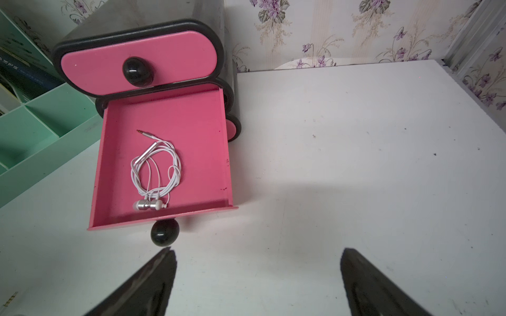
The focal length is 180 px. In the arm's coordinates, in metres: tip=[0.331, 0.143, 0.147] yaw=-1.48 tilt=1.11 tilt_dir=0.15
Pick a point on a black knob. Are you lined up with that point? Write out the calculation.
Black knob: at (137, 73)
Going straight down, the gripper lands at: (268, 280)
Error right in the image ≈ -0.134 m
Error up in the image ≈ 0.172 m
Image right, in the arm's axes = (cos(yaw), sin(yaw)) = (cos(-1.48), sin(-1.48)) = (0.091, -0.996)
Image up, in the arm's axes = (-sin(yaw), cos(yaw)) = (0.996, 0.091)
Move = error right * image right + error up * image up = -0.134 * (0.091, -0.996) + 0.172 * (0.996, 0.091) = (0.159, 0.149) m
Goal = tip + move = (0.331, 0.143) + (0.159, 0.149) = (0.490, 0.292) m
Length of the move = sqrt(0.159^2 + 0.149^2) = 0.218 m
Lined up (within 0.02 m)? 0.218 >= 0.02, so no
